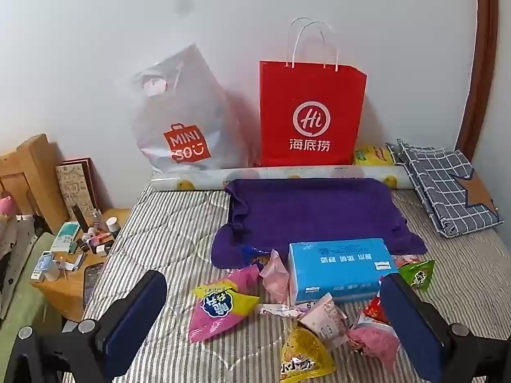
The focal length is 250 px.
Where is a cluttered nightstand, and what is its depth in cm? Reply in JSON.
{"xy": [66, 284], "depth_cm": 50.3}
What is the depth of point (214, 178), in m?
0.56
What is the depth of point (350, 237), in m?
0.46
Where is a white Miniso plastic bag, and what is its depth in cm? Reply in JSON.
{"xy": [185, 124], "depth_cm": 49.5}
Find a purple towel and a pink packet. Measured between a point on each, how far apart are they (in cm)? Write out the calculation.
Purple towel: pixel (271, 213), depth ≈ 51.4 cm
Pink packet: pixel (274, 274), depth ≈ 33.9 cm
Gap across the image ≈ 7.7 cm
Depth gap = 51.4 - 33.9 = 17.5 cm
Total distance = √(gap across the image² + depth gap²) = √(7.7² + 17.5²) = 19.1 cm
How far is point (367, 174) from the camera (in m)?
0.58
